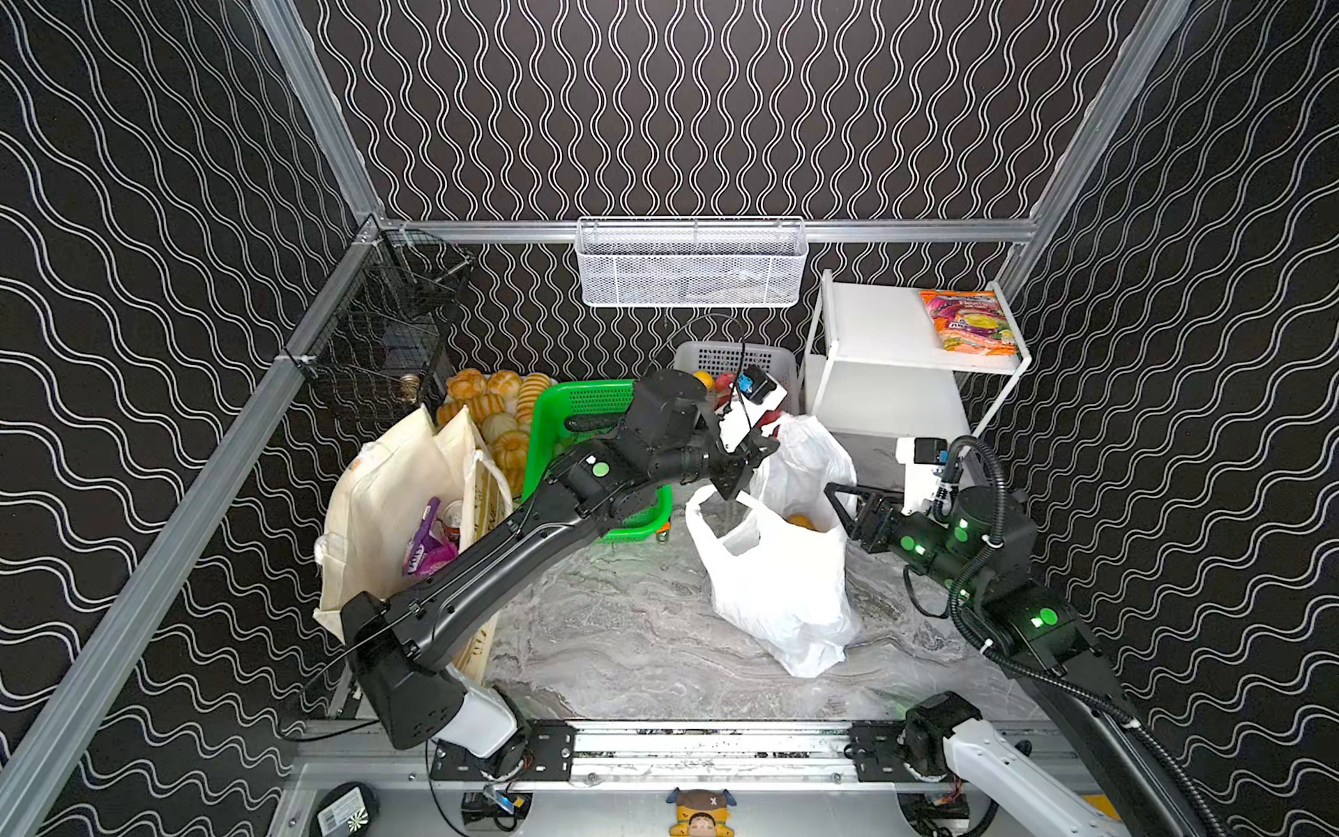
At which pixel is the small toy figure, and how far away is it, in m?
(701, 812), 0.693 m
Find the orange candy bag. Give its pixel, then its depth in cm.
(966, 322), 81.2 cm
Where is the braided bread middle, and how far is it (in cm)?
(501, 402), 116.4 cm
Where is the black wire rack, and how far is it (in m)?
(378, 342), 0.941 m
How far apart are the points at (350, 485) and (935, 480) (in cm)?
76.3
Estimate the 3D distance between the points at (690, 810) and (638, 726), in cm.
13.3
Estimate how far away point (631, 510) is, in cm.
50.4
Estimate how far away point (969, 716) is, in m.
0.654
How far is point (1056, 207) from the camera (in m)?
0.900
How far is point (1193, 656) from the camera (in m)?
0.653
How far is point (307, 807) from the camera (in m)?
0.720
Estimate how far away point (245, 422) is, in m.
0.644
